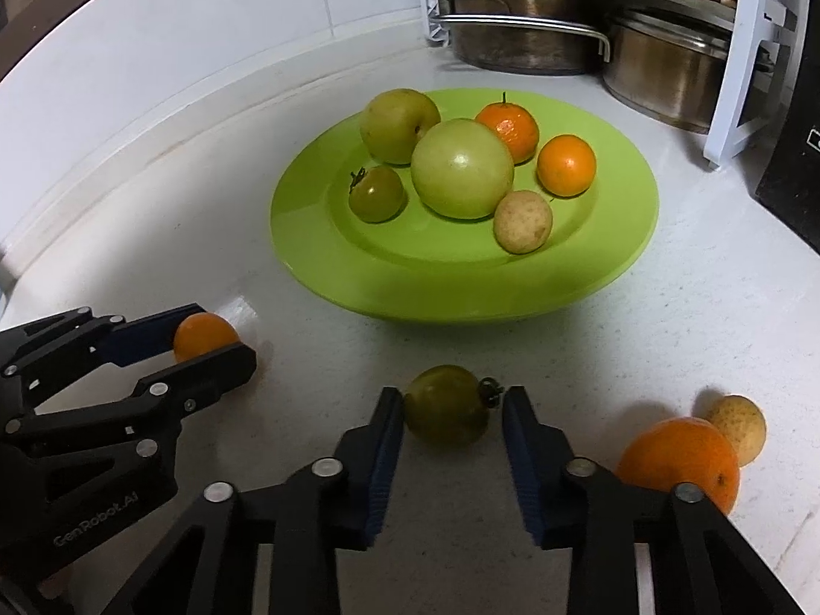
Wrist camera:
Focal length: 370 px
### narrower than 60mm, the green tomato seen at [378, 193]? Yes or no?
Yes

